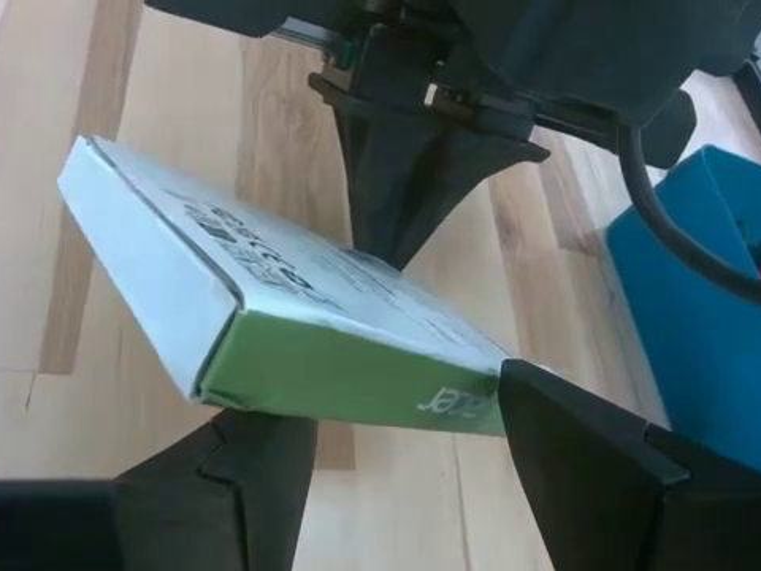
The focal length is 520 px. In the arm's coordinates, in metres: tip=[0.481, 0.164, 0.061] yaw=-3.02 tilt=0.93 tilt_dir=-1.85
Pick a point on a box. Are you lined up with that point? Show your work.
Box: at (276, 318)
Where the gripper would land if it went straight down: (412, 376)
Gap right in the image ≈ -0.040 m
Gap up in the image ≈ -0.006 m (as if seen from straight overhead; perspective puts the point's pixel above the landing spot)
Image right, in the arm's axes = (cos(yaw), sin(yaw)) = (cos(-3.02), sin(-3.02)) = (-0.993, -0.121)
Image up, in the arm's axes = (-sin(yaw), cos(yaw)) = (0.121, -0.993)
Move = gap right × image right + gap up × image up = -0.040 × (-0.993, -0.121) + (-0.006) × (0.121, -0.993) = (0.039, 0.011) m
Target = tip + move = (0.481, 0.164) + (0.039, 0.011) = (0.520, 0.175) m
Distance to move = √(0.039² + 0.011²) = 0.041 m
Lined up (within 0.02 m)? 0.041 ≥ 0.02, so no
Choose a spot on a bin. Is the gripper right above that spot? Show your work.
Bin: at (742, 318)
Where the gripper would land if it went straight down: (412, 376)
Gap right in the image ≈ 0.195 m
Gap up in the image ≈ 0.061 m
Image right, in the arm's axes = (cos(yaw), sin(yaw)) = (cos(-3.02), sin(-3.02)) = (-0.993, -0.121)
Image up, in the arm's axes = (-sin(yaw), cos(yaw)) = (0.121, -0.993)
Move = gap right × image right + gap up × image up = 0.195 × (-0.993, -0.121) + 0.061 × (0.121, -0.993) = (-0.186, -0.084) m
Target = tip + move = (0.481, 0.164) + (-0.186, -0.084) = (0.295, 0.080) m
Distance to move = √((-0.186)² + (-0.084)²) = 0.204 m
Lined up (within 0.02 m)? 0.204 ≥ 0.02, so no
